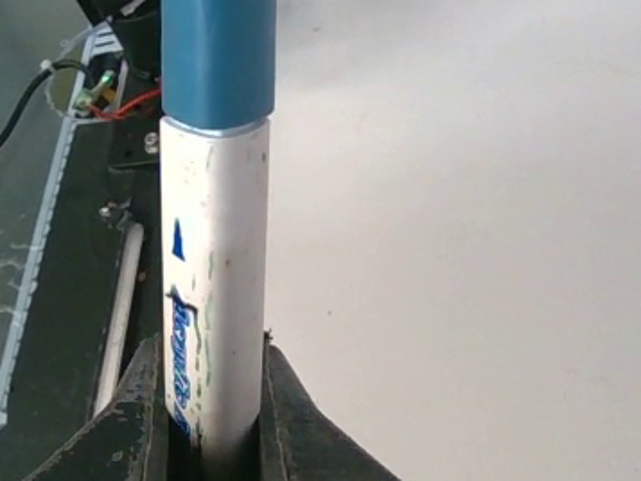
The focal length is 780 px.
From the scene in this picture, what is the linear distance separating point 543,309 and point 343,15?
0.837 ft

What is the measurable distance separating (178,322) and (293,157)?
401 millimetres

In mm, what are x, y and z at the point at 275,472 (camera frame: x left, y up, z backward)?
(5, -26, -86)

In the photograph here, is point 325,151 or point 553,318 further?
point 325,151

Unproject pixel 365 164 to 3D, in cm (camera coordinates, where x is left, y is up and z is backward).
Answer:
(-2.5, 4.5, -47.2)

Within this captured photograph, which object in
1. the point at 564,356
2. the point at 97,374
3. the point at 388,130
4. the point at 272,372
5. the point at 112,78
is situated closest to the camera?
the point at 272,372

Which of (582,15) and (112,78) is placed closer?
(582,15)

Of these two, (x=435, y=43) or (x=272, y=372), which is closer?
(x=272, y=372)

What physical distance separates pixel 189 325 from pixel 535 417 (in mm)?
314

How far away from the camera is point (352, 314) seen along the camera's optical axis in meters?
0.421

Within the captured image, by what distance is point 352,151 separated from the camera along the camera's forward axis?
47.9 cm

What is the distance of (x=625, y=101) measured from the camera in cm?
45.5

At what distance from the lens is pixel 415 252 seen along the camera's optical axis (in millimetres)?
432

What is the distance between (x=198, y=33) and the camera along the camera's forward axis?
2.95 inches

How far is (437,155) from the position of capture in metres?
0.464

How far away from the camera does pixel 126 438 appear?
0.302ft

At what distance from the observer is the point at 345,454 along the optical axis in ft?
0.301

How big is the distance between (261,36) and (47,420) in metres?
0.391

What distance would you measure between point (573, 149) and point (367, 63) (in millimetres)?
144

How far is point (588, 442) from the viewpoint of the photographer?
36.2cm

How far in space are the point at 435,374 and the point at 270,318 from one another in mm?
95

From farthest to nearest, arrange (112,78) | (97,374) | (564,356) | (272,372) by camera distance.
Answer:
(112,78) > (97,374) > (564,356) > (272,372)

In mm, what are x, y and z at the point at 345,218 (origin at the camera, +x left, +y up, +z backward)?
(-13, 13, -455)
